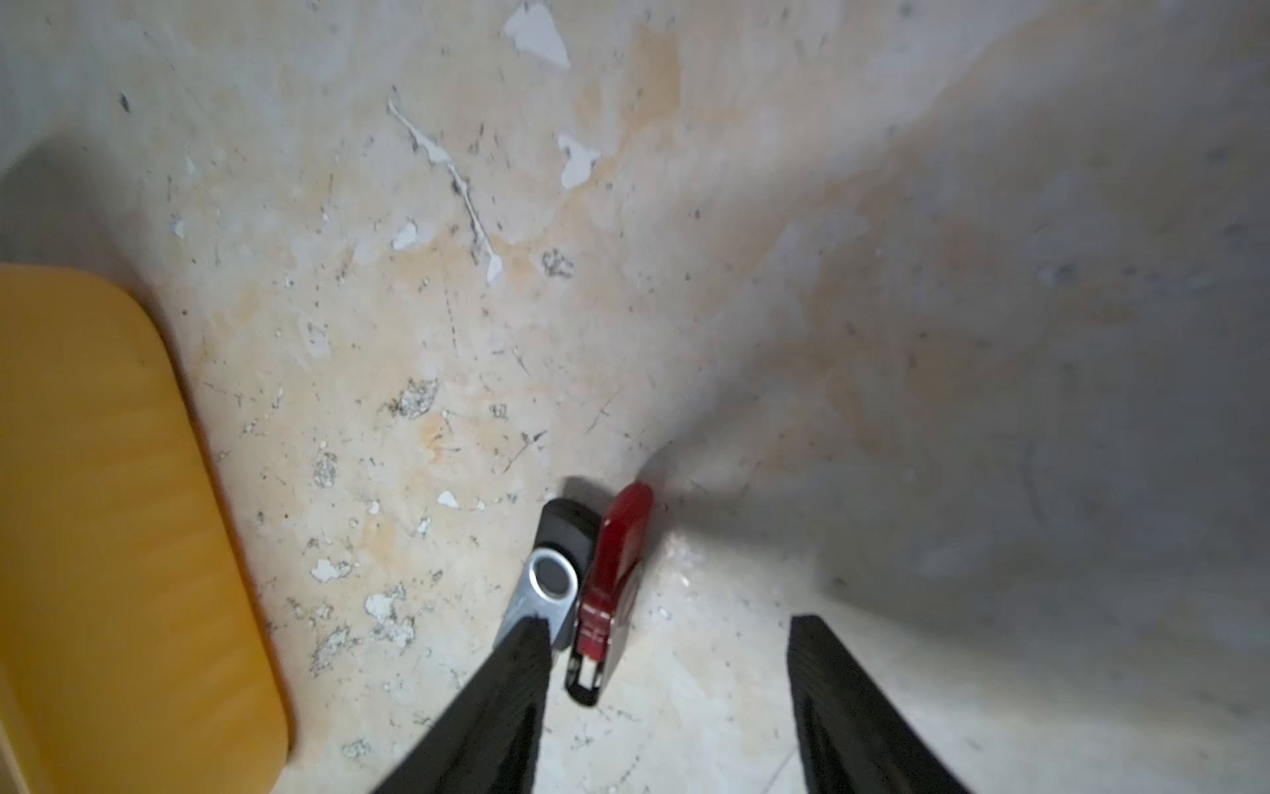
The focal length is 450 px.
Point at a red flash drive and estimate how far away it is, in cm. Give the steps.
Position in the image: (610, 588)
Edge pixels: (582, 704), (636, 481)
Span in pixels = sqrt((636 - 582)**2 + (704 - 481)**2) = 229 px
Actual span ~ 5.7 cm
Depth = focal length * actual span / span in pixels = 450 * 5.7 / 229 = 11.2 cm
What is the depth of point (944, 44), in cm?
8.1
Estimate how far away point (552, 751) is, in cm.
14.5
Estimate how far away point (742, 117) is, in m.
0.09
